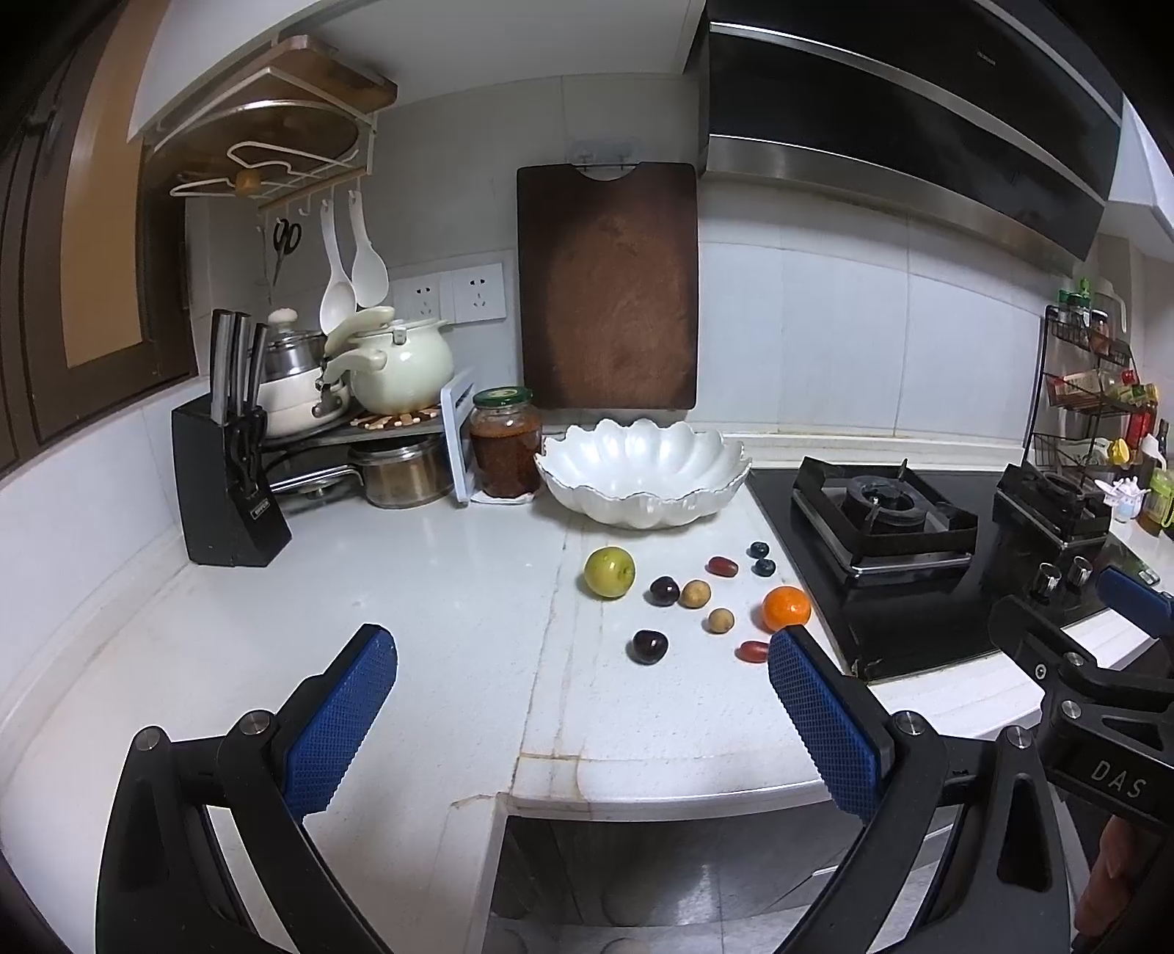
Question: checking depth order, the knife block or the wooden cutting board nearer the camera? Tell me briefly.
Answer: The knife block is closer to the camera.

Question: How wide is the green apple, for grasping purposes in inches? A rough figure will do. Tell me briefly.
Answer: Probably around 2 in.

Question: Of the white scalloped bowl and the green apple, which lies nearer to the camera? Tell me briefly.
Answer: The green apple, I think.

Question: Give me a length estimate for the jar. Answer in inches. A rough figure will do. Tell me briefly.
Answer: My estimate is 6 in.

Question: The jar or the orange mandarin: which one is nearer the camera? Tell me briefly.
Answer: That's the orange mandarin.

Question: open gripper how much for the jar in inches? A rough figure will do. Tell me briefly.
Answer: Something like 4 in.

